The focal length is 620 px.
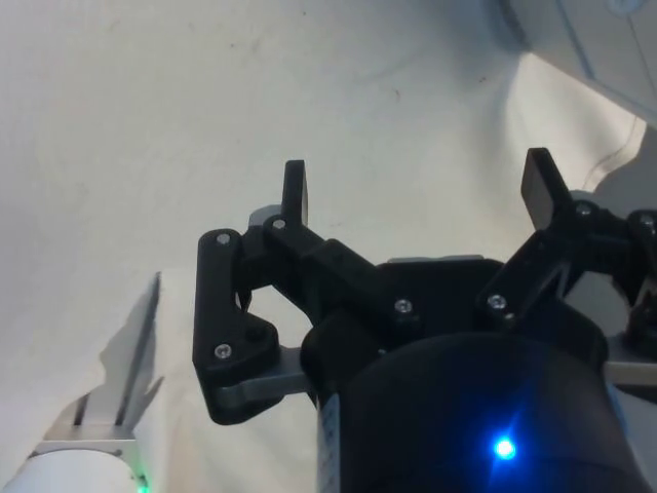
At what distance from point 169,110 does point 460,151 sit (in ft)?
0.881

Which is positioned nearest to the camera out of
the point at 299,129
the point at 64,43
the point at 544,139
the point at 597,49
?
the point at 597,49

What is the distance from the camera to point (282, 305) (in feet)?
2.075

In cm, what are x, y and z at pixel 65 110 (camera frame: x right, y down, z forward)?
(-19.3, -10.7, 45.7)

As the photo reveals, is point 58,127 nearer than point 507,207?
Yes

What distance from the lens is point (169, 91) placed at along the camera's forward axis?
0.472 metres

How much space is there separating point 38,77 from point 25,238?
0.443 ft

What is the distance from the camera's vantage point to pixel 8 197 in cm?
48.1

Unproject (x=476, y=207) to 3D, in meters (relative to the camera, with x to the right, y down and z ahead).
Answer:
(0.149, -0.051, 0.638)

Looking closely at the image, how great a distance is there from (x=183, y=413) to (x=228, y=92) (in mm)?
354

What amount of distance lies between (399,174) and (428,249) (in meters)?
0.104

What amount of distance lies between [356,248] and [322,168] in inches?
3.96

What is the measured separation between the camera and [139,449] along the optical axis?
26.39 inches

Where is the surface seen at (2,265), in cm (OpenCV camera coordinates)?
(-26.6, 0.6, 51.1)

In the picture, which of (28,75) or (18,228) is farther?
(18,228)

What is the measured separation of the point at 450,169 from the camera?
1.966ft

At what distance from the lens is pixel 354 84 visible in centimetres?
51.6

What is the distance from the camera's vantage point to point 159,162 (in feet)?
1.649

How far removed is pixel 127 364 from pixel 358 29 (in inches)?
14.84

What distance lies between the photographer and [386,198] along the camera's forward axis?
0.596 m

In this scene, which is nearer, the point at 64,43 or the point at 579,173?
the point at 64,43

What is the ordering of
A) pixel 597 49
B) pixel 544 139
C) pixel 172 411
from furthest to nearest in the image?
pixel 172 411 > pixel 544 139 > pixel 597 49

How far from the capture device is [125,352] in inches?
23.71
